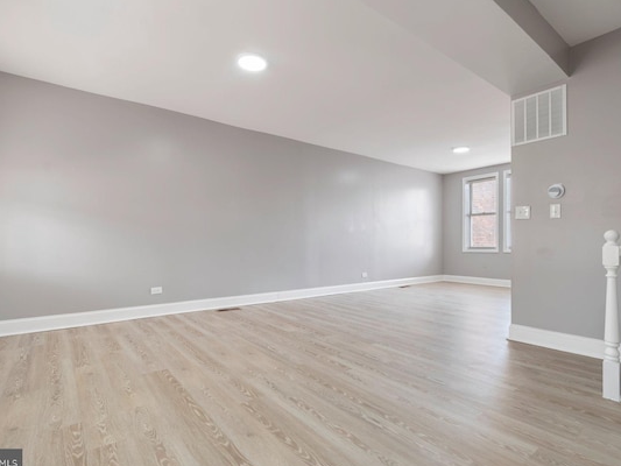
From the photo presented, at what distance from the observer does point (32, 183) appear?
11.3ft

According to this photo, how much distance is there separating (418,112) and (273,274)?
10.4 feet

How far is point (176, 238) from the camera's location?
430 centimetres

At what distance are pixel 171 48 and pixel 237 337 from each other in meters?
2.74

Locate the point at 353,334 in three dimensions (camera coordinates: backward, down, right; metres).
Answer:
(-3.27, 1.04, 0.44)

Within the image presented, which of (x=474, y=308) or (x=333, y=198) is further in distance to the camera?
(x=333, y=198)

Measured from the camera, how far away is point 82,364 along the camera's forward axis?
8.24ft

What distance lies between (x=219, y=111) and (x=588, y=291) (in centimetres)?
442

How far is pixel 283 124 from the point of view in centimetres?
467

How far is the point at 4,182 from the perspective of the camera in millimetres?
3325

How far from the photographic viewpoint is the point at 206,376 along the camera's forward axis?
2.27 meters

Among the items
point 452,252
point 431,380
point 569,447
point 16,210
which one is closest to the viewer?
point 569,447

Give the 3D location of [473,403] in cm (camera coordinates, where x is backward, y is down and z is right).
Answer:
(-187, 99, 95)

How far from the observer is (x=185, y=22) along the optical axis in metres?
2.47

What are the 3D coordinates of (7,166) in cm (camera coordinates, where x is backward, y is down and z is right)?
(-334, -70, -314)

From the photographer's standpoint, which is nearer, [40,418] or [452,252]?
[40,418]

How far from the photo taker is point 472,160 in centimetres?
647

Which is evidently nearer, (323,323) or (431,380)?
(431,380)

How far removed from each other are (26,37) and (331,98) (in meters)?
2.87

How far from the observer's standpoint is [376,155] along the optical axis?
636 centimetres

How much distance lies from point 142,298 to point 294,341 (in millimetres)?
2196

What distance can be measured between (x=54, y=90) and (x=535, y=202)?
517 cm

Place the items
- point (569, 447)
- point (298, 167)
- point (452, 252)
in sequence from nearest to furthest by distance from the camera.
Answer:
point (569, 447)
point (298, 167)
point (452, 252)
